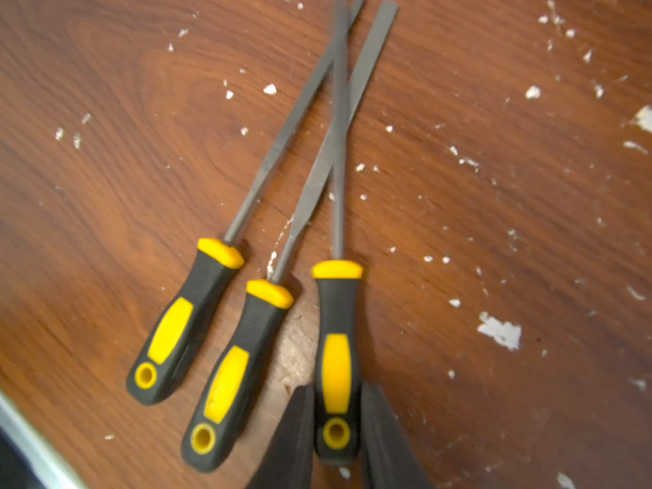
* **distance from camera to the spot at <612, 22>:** 10.8 centimetres
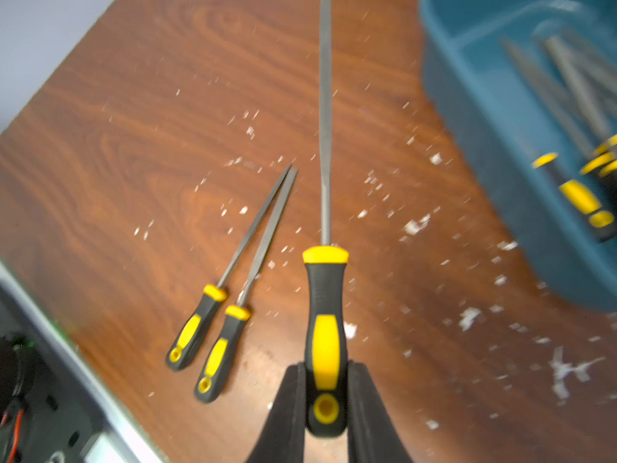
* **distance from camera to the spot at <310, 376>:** 8.3 centimetres
